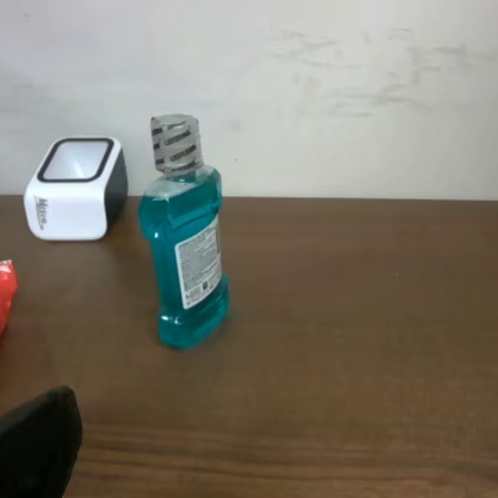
measured depth of the blue bottle (inches) ... 11.9
the blue bottle offset left or right (inches) ... left by 3.1
